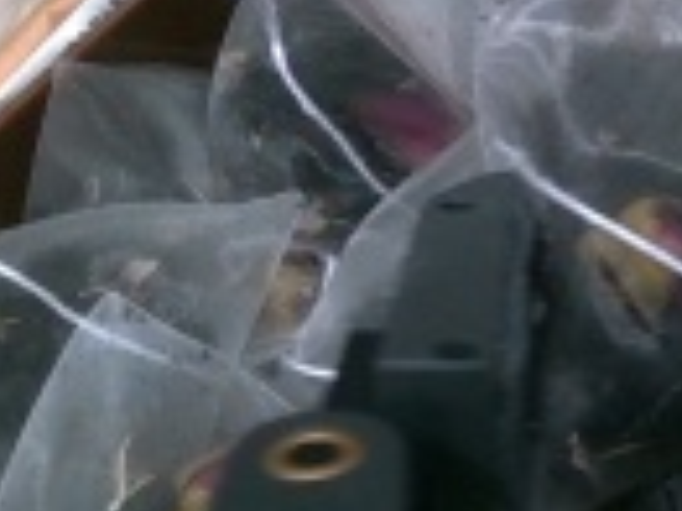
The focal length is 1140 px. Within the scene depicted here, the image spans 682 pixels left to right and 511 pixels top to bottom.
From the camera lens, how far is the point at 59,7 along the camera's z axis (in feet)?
0.413

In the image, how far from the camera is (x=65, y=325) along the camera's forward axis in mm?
110

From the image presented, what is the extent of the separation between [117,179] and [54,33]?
0.054ft

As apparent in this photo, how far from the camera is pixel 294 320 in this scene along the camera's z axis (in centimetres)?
11.2

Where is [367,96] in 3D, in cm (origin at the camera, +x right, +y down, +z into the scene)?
(0.3, -1.7, 12.1)

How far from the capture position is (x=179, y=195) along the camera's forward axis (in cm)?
12.7

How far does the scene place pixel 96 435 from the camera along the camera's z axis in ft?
0.354

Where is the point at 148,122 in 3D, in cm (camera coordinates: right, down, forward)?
(-2.0, -1.4, 12.7)

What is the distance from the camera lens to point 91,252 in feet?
0.374

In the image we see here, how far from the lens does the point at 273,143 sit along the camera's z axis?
0.409 feet

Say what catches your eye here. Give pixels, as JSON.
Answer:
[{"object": "mesh tea bag", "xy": [663, 169]}]

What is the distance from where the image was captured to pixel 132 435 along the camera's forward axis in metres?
0.108
